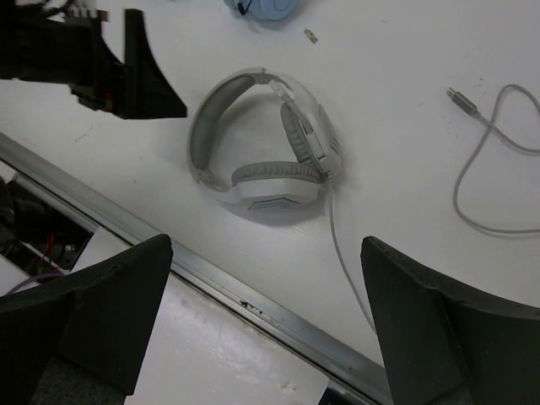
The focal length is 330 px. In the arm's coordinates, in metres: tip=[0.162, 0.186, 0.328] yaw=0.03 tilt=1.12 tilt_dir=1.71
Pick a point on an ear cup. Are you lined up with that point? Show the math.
Ear cup: pixel (265, 170)
Going straight down, the gripper lands at: (323, 269)
Offset right in the image ≈ -0.056 m
Offset up in the image ≈ 0.109 m
Image right, in the arm's axes = (cos(yaw), sin(yaw)) = (cos(0.03), sin(0.03)) = (1.000, 0.030)
Image up, in the arm's axes = (-sin(yaw), cos(yaw)) = (-0.030, 1.000)
Move = offset right · image right + offset up · image up = -0.056 · (1.000, 0.030) + 0.109 · (-0.030, 1.000) = (-0.059, 0.107) m
New position = tip + move = (0.162, 0.186) + (-0.059, 0.107) = (0.103, 0.293) m
Length of the move = √((-0.059)² + 0.107²) = 0.122 m
Lined up (within 0.02 m)? 0.122 ≥ 0.02, so no
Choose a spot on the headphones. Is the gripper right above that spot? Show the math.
Headphones: pixel (272, 186)
Going straight down, the gripper lands at: (323, 269)
Offset right in the image ≈ -0.046 m
Offset up in the image ≈ 0.089 m
Image right, in the arm's axes = (cos(yaw), sin(yaw)) = (cos(0.03), sin(0.03)) = (1.000, 0.030)
Image up, in the arm's axes = (-sin(yaw), cos(yaw)) = (-0.030, 1.000)
Move = offset right · image right + offset up · image up = -0.046 · (1.000, 0.030) + 0.089 · (-0.030, 1.000) = (-0.049, 0.088) m
New position = tip + move = (0.162, 0.186) + (-0.049, 0.088) = (0.113, 0.274) m
Length of the move = √((-0.049)² + 0.088²) = 0.101 m
Lined up (within 0.02 m)? 0.101 ≥ 0.02, so no
